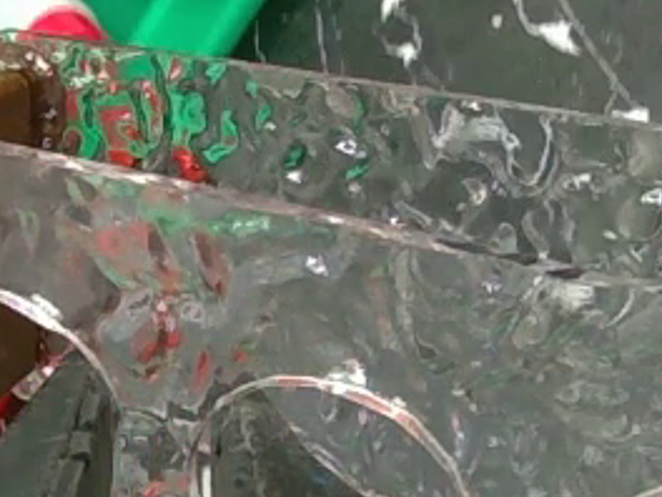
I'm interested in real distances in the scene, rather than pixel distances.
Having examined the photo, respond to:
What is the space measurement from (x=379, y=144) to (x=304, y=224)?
0.059 metres

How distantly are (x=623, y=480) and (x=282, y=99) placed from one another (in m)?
0.086

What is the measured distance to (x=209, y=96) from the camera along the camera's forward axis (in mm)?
180

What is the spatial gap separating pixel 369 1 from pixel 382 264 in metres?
0.249

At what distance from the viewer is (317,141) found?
0.175 metres

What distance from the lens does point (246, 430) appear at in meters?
0.115

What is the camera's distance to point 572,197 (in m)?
0.165

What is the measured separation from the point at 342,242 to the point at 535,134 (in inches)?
2.32

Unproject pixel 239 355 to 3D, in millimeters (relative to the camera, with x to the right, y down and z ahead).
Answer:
(-11, 12, 125)

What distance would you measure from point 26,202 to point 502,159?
7.5cm

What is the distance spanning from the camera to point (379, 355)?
120 millimetres

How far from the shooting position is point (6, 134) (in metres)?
0.178

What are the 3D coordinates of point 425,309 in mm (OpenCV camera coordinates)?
(9, 6, 116)

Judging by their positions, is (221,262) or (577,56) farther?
(577,56)

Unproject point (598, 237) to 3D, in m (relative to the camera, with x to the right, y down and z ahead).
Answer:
(0.038, -0.002, 0.164)

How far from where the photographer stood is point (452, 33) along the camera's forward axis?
0.340m

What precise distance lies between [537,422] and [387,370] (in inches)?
0.65

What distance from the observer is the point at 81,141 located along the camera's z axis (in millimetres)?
187

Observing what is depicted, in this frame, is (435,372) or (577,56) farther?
(577,56)

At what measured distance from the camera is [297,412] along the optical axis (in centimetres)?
12.6
